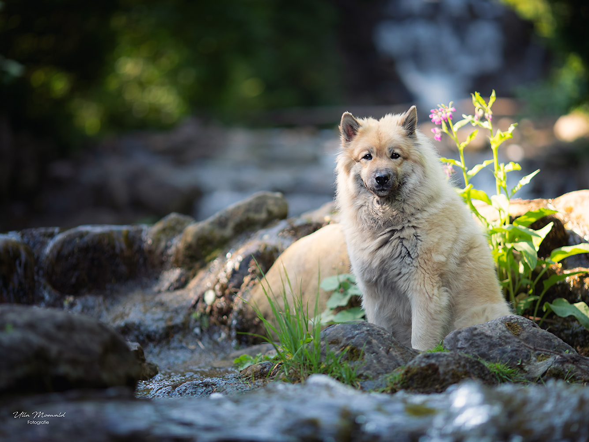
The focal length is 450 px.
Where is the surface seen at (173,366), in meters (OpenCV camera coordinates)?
(-1.24, 1.49, 4.63)

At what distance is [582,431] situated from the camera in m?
1.75

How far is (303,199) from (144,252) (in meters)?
6.65

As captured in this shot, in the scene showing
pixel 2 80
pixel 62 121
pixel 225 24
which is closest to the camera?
pixel 2 80

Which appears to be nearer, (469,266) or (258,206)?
(469,266)

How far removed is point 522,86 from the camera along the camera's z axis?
16782 millimetres

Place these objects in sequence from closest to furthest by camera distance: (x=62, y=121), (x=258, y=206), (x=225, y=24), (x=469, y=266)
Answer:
(x=469, y=266), (x=258, y=206), (x=62, y=121), (x=225, y=24)

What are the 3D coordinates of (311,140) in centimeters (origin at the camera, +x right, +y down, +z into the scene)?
(71, -330, 1841)

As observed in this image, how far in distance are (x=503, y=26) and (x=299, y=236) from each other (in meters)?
25.7

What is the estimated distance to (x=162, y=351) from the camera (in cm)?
523

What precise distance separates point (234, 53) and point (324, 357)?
1958cm

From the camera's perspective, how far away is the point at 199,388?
347 centimetres

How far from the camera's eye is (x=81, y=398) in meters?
1.89

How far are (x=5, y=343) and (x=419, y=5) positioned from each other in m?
29.3

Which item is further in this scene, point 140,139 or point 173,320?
point 140,139

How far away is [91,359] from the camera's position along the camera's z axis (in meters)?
2.04

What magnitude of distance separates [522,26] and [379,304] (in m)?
27.7

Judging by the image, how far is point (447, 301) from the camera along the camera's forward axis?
344 centimetres

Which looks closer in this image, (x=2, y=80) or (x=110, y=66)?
(x=2, y=80)

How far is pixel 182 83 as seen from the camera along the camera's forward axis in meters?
19.6

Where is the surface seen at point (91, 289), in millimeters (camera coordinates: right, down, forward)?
(-2773, 935, 6201)

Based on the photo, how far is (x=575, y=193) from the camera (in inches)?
194

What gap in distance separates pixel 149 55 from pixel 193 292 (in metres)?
16.8
